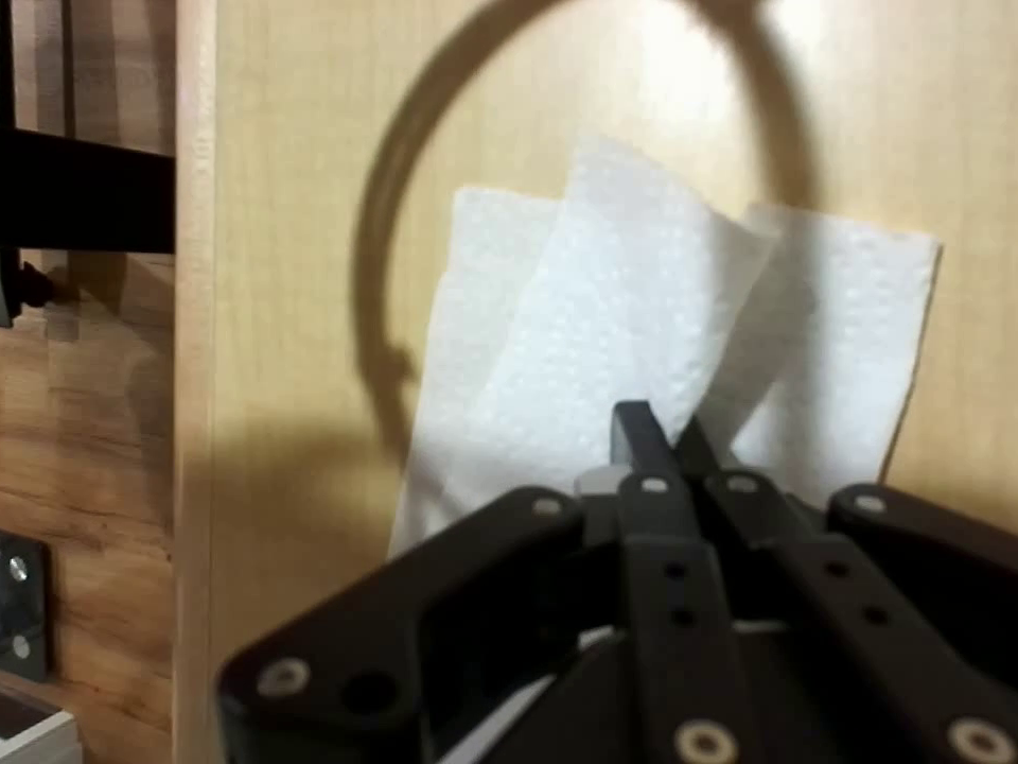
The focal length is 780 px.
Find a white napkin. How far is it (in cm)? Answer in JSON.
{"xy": [611, 300], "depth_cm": 16.9}
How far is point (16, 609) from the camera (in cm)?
144.7
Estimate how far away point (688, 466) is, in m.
0.15
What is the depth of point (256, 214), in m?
0.22
